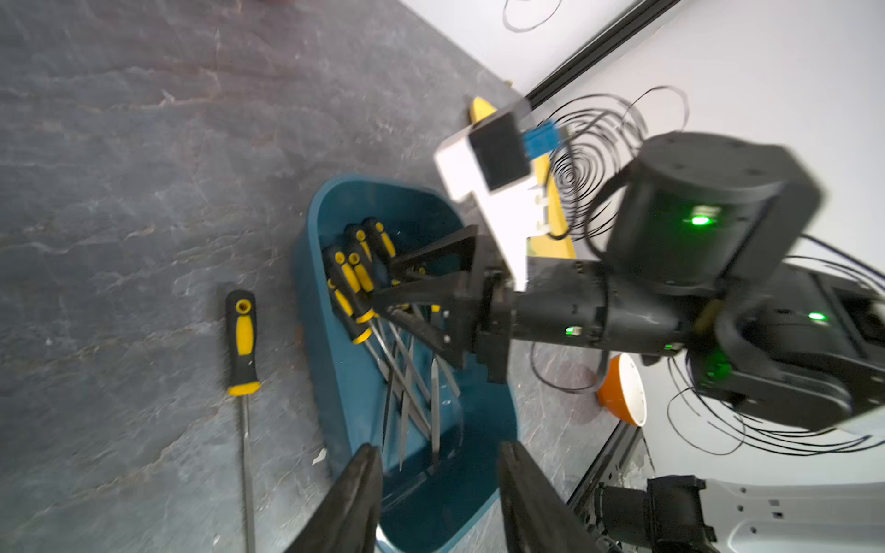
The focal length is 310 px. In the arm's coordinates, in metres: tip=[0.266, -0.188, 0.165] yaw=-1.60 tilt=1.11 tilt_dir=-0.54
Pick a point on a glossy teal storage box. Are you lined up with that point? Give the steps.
Glossy teal storage box: at (335, 379)
Going straight down, the gripper lands at: (265, 441)
Error right in the image ≈ 0.011 m
Error up in the image ≈ 0.031 m
Image right, in the arm's axes = (cos(yaw), sin(yaw)) = (cos(-1.60), sin(-1.60)) = (-0.029, -1.000)
Image up, in the arm's axes = (-sin(yaw), cos(yaw)) = (1.000, -0.029)
Move = error right × image right + error up × image up = 0.011 × (-0.029, -1.000) + 0.031 × (1.000, -0.029) = (0.031, -0.012) m
New position = tip + move = (0.266, -0.188) + (0.031, -0.012) = (0.297, -0.200) m
Distance to move = √(0.031² + (-0.012)²) = 0.033 m
Lined up (within 0.02 m)? 0.033 ≥ 0.02, so no
